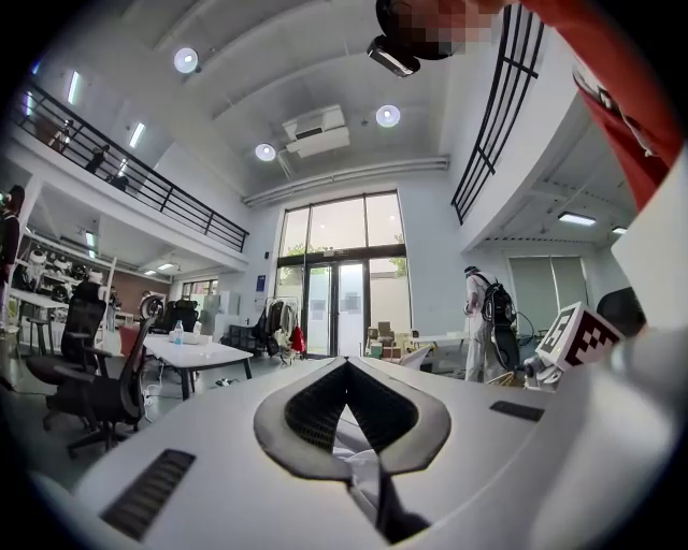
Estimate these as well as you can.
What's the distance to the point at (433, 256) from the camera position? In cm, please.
It's 340.2 cm away.

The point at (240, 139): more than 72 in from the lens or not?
Yes

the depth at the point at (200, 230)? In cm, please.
Close to 340.4 cm.

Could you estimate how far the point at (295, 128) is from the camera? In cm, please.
The depth is 301.8 cm.

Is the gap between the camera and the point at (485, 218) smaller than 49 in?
No

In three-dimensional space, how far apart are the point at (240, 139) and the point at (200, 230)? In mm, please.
It's about 3093 mm.

